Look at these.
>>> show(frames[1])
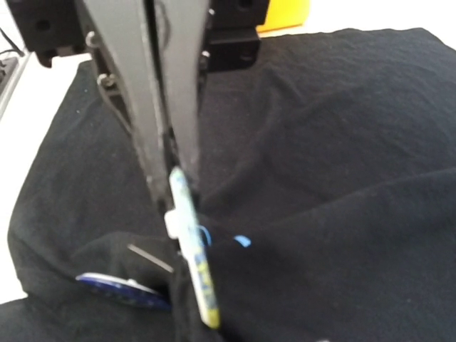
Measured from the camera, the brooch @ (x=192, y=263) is 3.2 in away.
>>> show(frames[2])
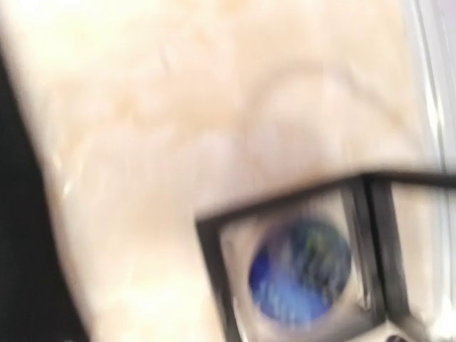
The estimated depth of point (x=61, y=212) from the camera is 4.9 in.
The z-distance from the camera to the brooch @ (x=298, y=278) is 5.2 in.
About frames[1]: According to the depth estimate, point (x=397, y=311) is 6.6 in from the camera.
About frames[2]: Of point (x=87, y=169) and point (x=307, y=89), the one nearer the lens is point (x=87, y=169).
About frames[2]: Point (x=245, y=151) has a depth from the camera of 5.6 in.
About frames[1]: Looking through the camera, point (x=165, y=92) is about 3.8 in away.
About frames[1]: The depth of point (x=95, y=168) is 11.6 in.
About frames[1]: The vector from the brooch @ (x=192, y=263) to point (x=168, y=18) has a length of 2.6 in.
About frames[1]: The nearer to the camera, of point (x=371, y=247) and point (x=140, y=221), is point (x=371, y=247).
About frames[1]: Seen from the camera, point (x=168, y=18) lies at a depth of 3.8 in.
